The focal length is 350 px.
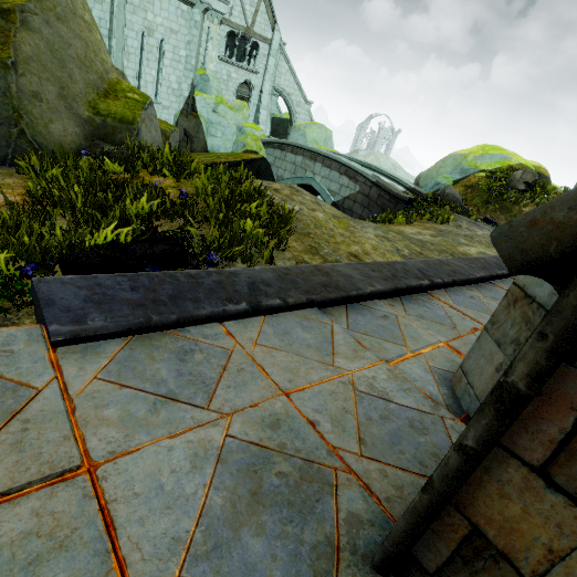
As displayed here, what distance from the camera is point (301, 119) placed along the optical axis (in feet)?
104

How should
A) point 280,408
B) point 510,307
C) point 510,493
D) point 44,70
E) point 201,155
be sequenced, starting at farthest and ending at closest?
1. point 201,155
2. point 44,70
3. point 510,307
4. point 280,408
5. point 510,493

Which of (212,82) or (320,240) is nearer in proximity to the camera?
(320,240)

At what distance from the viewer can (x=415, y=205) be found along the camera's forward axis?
16349 millimetres

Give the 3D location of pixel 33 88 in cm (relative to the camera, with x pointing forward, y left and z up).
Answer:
(624, 450, 351)

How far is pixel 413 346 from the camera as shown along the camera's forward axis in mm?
3324

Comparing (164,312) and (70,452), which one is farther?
(164,312)

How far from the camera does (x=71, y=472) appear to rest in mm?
1401

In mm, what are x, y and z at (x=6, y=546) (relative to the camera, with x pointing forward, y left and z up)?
(1135, 952, -871)

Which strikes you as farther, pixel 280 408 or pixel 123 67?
pixel 123 67

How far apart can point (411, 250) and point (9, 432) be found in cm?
680

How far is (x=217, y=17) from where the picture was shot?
2283 centimetres

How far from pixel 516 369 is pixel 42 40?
9.24m

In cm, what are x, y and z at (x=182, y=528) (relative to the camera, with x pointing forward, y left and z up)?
(133, 41, -93)

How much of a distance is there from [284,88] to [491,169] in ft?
57.6

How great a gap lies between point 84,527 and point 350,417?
4.82 ft

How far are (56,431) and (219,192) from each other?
3857 millimetres

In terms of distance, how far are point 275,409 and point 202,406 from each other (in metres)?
0.42

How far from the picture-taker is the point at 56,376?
5.91 ft

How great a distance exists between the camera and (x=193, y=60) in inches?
785

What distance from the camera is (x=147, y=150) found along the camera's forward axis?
6.47 meters

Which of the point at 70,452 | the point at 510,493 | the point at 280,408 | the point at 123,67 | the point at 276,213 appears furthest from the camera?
the point at 123,67

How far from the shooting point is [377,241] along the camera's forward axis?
22.0 ft
